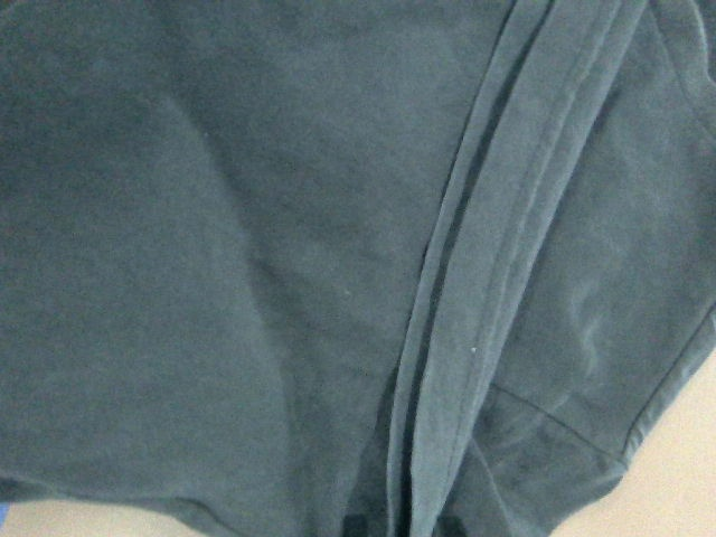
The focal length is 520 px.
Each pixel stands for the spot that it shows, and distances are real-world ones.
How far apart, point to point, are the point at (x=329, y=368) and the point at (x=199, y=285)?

around 5.0 centimetres

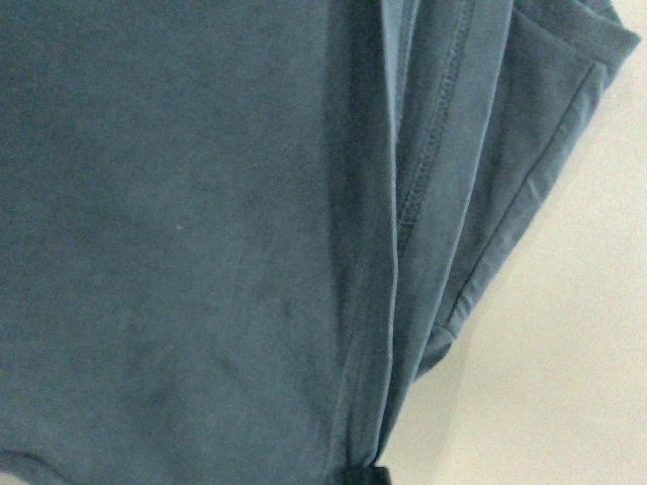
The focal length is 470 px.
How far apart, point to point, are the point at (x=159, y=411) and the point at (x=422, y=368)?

around 10.1 centimetres

